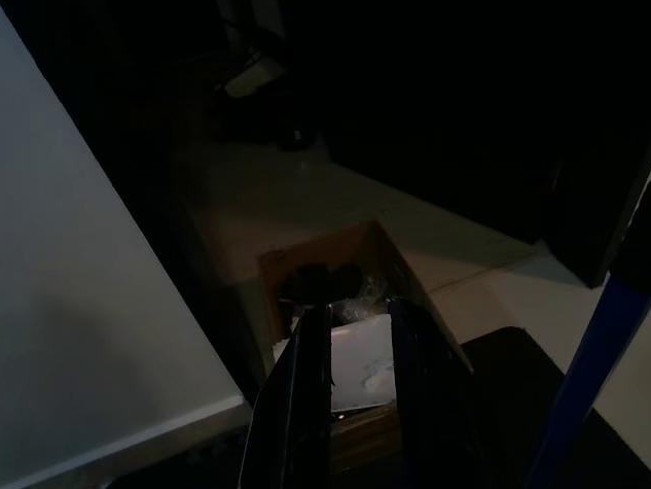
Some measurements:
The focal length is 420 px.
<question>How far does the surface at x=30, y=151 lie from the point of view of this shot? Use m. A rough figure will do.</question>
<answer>It's about 0.41 metres away.</answer>
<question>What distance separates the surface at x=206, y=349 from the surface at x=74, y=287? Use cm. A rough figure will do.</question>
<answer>Approximately 23 centimetres.</answer>
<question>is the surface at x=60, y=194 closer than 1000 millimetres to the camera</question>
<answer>yep</answer>
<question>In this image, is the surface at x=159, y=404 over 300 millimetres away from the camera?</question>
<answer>yep</answer>
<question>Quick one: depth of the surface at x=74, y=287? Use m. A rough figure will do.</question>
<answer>Somewhere near 0.53 metres.</answer>
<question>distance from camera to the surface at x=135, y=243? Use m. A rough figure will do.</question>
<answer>Somewhere near 0.52 metres.</answer>
